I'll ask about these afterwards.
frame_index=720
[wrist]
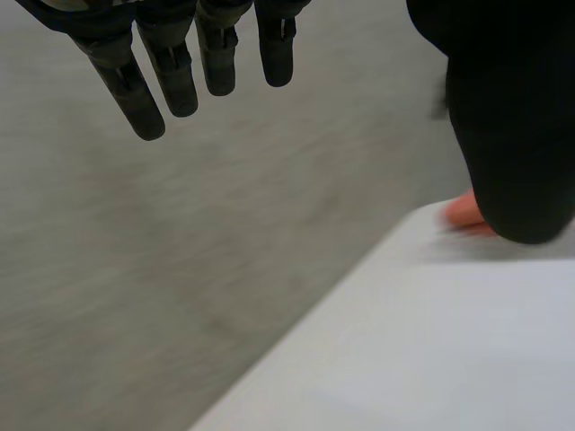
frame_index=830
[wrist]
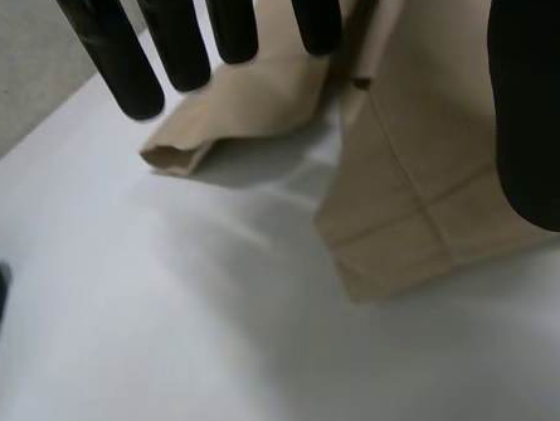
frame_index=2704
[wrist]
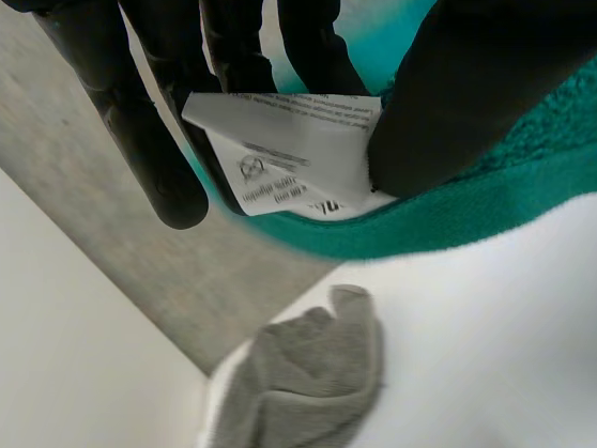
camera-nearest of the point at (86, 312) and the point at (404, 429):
point at (404, 429)
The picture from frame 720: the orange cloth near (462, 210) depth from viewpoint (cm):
64.5
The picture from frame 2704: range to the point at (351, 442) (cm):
37.5
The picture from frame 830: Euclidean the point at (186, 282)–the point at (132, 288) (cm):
3.4
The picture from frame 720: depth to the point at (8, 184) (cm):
51.8
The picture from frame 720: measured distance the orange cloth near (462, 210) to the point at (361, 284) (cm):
24.1
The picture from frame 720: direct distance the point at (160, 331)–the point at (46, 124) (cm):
38.3
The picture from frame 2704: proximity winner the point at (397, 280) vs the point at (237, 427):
point at (237, 427)
